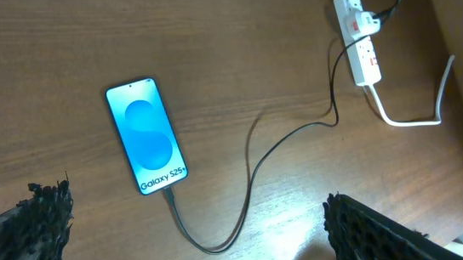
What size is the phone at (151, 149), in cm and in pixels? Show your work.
Physical size ~ 15.8 cm
Opposite edges: (128, 83), (165, 186)
Apparent size = sqrt((165 - 128)**2 + (186 - 83)**2) = 109 px
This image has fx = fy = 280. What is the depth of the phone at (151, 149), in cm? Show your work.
Distance = focal length * physical size / apparent size = 280 * 15.8 / 109 = 40.6 cm
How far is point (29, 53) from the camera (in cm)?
36.3
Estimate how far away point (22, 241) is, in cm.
7.4
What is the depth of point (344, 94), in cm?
58.6
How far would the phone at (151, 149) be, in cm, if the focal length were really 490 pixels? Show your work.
Distance = focal length * physical size / apparent size = 490 * 15.8 / 109 = 71.0 cm
